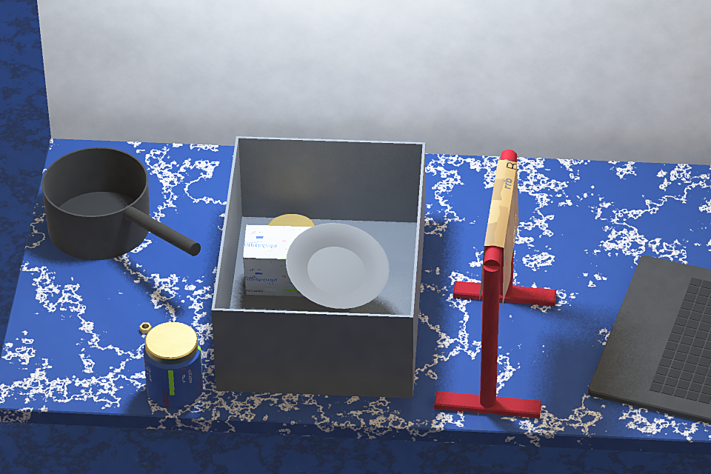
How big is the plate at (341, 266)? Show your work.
True size ~ 15.8 cm
Opposite edges: (288, 249), (386, 281)
Size in pixels = sqrt((386 - 288)**2 + (281 - 249)**2) = 103 px
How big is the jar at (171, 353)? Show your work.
True size ~ 12.9 cm
Opposite edges: (169, 322), (176, 407)
Size in pixels = sqrt((176 - 169)**2 + (407 - 322)**2) = 85 px
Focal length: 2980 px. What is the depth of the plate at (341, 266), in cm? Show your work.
Depth = focal length * true size / size in pixels = 2980 * 15.8 / 103 = 457.1 cm
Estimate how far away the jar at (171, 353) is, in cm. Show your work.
Depth = focal length * true size / size in pixels = 2980 * 12.9 / 85 = 452.3 cm
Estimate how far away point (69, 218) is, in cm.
471.0
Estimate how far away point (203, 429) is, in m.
4.516
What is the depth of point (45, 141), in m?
6.084
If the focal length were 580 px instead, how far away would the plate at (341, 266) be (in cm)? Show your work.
Depth = focal length * true size / size in pixels = 580 * 15.8 / 103 = 89.0 cm
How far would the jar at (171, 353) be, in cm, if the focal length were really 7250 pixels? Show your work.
Depth = focal length * true size / size in pixels = 7250 * 12.9 / 85 = 1100.3 cm
